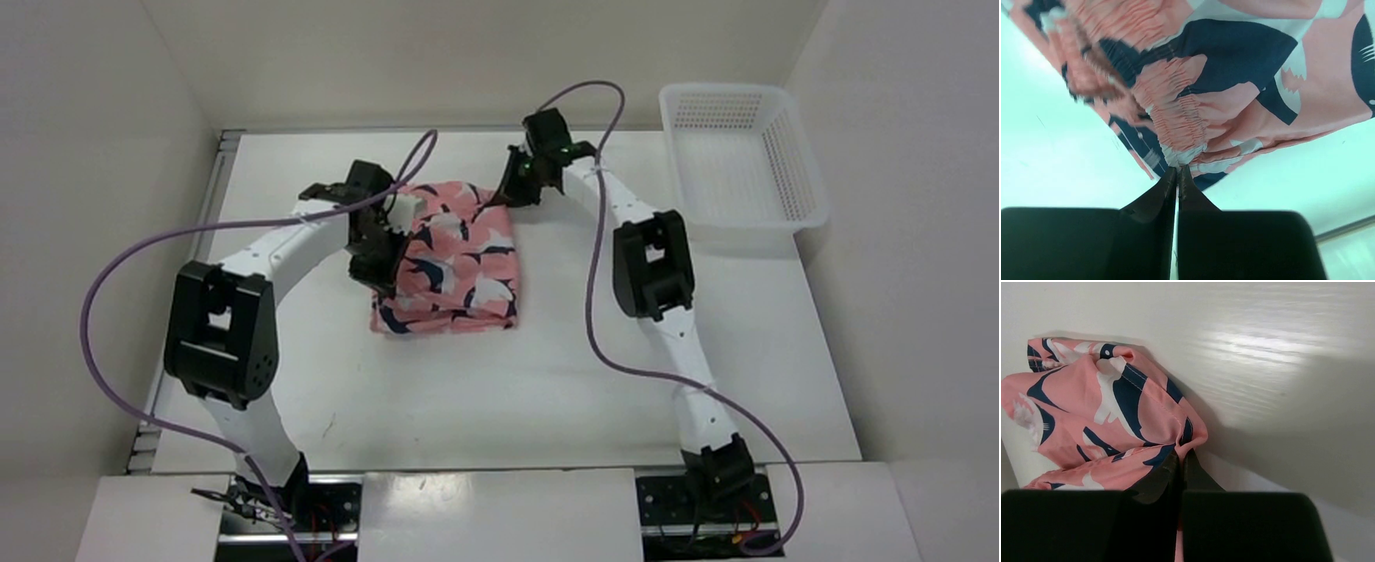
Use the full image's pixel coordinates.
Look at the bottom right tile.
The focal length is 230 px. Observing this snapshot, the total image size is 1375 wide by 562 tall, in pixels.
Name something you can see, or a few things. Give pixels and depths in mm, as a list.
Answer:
- shorts (1100, 404): 168 mm

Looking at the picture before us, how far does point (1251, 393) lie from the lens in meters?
0.12

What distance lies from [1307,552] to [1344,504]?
0.342 ft

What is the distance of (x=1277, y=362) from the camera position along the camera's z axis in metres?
0.11

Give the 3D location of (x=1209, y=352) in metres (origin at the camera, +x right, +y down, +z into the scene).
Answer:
(0.009, -0.038, 0.129)

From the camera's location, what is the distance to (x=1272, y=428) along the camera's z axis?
121mm

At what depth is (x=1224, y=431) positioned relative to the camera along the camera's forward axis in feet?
0.46

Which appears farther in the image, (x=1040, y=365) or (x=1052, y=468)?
(x=1052, y=468)

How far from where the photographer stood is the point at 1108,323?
171 mm

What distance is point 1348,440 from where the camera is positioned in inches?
3.98

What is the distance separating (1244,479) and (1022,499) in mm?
125

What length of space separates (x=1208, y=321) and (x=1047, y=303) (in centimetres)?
17.8

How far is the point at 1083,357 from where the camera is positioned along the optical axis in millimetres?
174

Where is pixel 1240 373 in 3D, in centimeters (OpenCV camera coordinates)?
(2.5, -2.5, 12.2)

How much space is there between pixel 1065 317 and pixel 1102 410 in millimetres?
102

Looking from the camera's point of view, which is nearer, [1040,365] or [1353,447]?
[1353,447]

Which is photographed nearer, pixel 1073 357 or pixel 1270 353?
pixel 1270 353

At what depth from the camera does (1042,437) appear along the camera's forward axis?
0.24m
